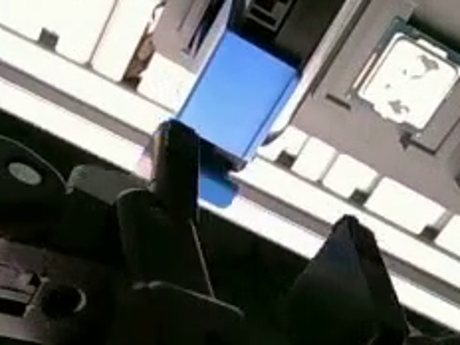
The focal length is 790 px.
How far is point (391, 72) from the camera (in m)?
0.32
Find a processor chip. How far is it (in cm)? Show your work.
Pixel: (409, 76)
Edge pixels: (382, 116), (433, 43)
Size in pixels = √((433 − 382)² + (116 − 43)²) = 89 px
Real size ≈ 3.5 cm
Distance from the camera = focal length × real size / size in pixels = 790 × 3.5 / 89 = 31.1 cm
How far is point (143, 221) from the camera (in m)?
0.11
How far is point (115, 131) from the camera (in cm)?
36.5
